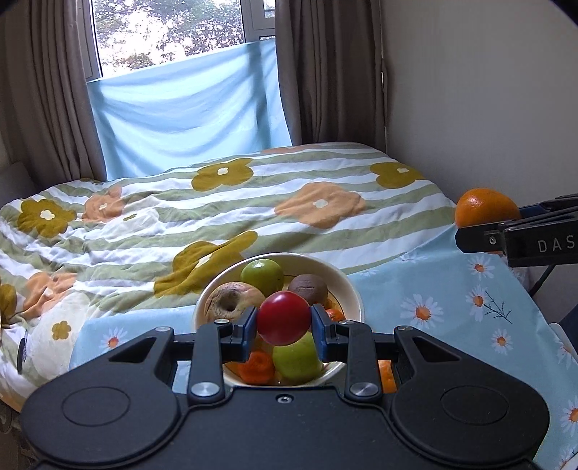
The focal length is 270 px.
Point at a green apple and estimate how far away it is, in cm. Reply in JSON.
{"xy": [266, 274], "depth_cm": 32.7}
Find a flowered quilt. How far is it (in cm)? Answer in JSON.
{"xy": [85, 250], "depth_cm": 81.5}
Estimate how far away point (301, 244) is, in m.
0.722
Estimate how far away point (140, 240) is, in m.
0.818
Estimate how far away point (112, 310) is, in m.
0.587
